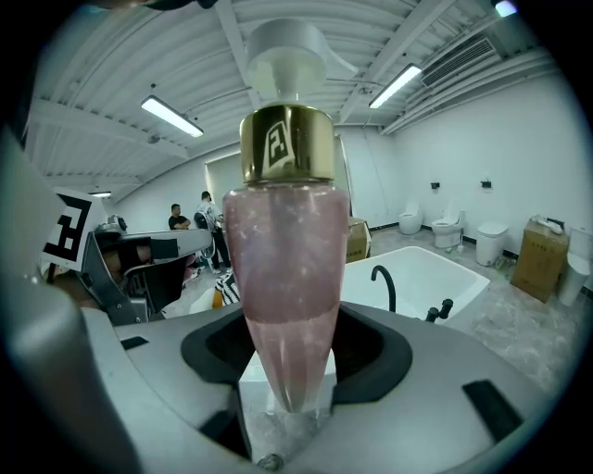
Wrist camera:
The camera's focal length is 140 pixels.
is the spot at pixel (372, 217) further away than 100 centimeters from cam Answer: yes
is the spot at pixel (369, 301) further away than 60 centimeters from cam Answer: yes
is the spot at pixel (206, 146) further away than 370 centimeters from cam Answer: no
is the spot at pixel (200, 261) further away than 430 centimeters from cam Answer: no
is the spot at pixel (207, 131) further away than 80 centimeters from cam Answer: yes
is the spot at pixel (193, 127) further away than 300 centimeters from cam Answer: no
